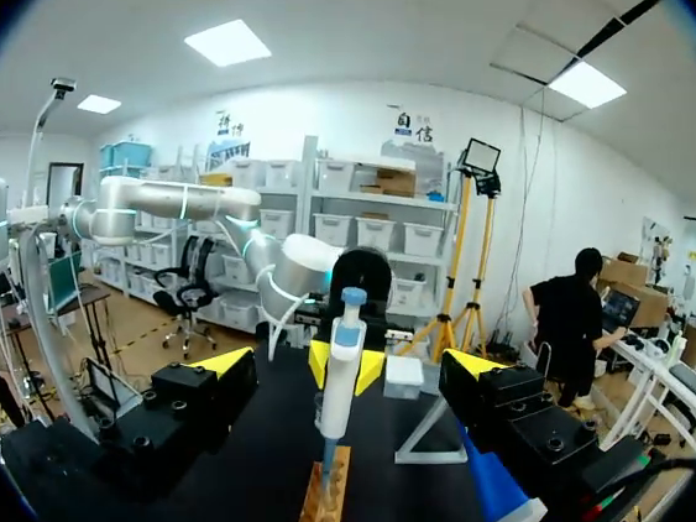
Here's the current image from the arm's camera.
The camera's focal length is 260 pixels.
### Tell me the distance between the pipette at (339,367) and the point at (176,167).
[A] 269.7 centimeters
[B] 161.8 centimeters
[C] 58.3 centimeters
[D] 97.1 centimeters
A

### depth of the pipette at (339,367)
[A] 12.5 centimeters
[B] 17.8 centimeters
B

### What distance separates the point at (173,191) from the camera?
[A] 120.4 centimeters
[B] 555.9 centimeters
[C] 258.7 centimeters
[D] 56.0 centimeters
D

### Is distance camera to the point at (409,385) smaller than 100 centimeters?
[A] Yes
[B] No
A

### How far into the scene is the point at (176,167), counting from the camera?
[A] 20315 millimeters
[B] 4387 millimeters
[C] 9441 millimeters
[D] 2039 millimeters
D

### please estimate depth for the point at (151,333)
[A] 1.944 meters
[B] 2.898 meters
A

